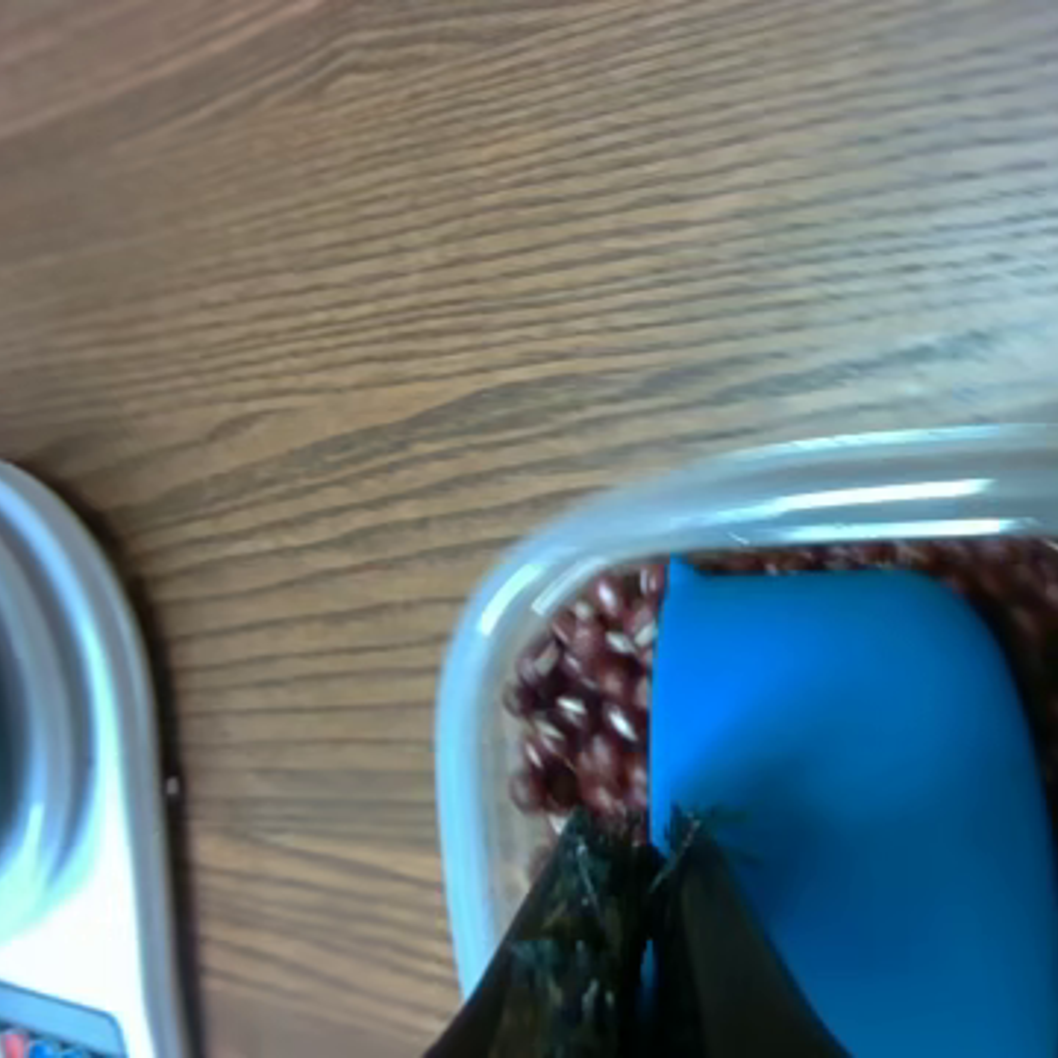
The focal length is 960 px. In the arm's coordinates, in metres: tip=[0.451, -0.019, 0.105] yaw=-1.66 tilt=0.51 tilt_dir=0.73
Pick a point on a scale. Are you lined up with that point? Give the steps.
Scale: at (45, 980)
Spot straight below the gripper: (865, 651)
Error right in the picture ~ -0.238 m
Error up in the picture ~ -0.119 m
Picture right, in the arm's axes = (cos(yaw), sin(yaw)) = (cos(-1.66), sin(-1.66)) = (-0.089, -0.996)
Picture up, in the arm's axes = (-sin(yaw), cos(yaw)) = (0.996, -0.089)
Move = error right * picture right + error up * picture up = -0.238 * (-0.089, -0.996) + (-0.119) * (0.996, -0.089) = (-0.097, 0.248) m
Goal = tip + move = (0.451, -0.019) + (-0.097, 0.248) = (0.354, 0.229) m
Length of the move = sqrt((-0.097)**2 + 0.248**2) = 0.266 m
Lined up (within 0.02 m)? 0.266 >= 0.02, so no
